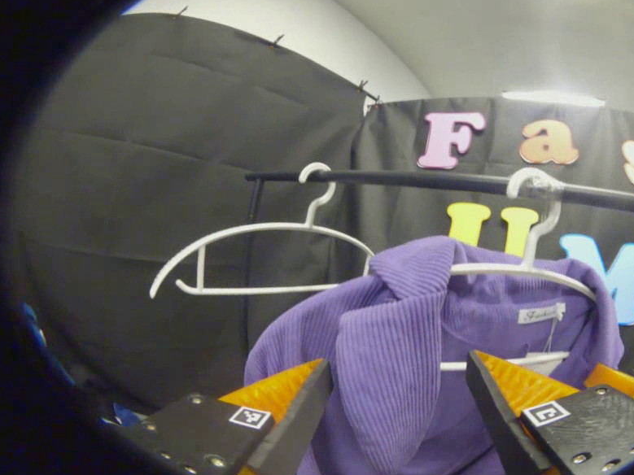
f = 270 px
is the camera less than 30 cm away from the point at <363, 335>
Yes.
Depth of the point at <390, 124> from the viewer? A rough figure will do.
112 cm.
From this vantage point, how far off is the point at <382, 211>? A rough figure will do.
103 cm.
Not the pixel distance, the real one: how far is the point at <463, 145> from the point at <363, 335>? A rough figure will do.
102 cm.
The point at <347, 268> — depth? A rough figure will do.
111 cm.
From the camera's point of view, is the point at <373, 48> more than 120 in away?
No.
